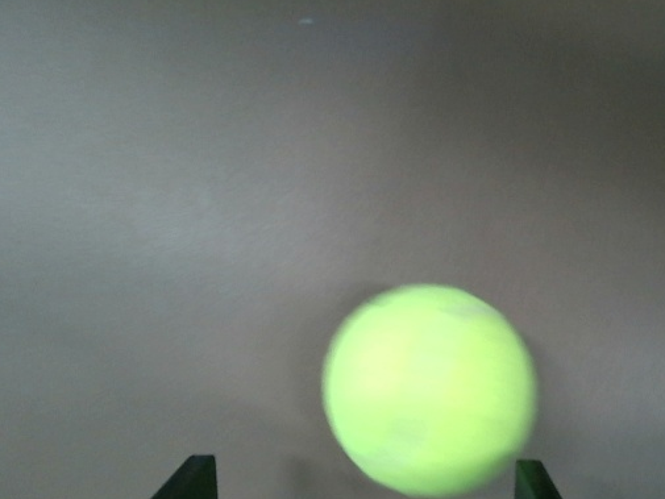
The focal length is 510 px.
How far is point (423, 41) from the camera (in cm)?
21.6
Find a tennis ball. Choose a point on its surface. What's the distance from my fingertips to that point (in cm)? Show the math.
Where the fingertips would meet: at (370, 470), depth ≈ 16.4 cm
Tennis ball: at (428, 391), depth ≈ 16.2 cm
Forward = object depth - fingertip depth = 16.2 - 16.4 = -0.2 cm
Right of the fingertips ≈ 1.9 cm
Down from the fingertips ≈ -2.6 cm
Distance = sqrt(forward^2 + right^2 + down^2) = sqrt((-0.2)^2 + 1.9^2 + (-2.6)^2) = 3.2 cm
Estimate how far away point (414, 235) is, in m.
0.206
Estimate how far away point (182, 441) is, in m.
0.201
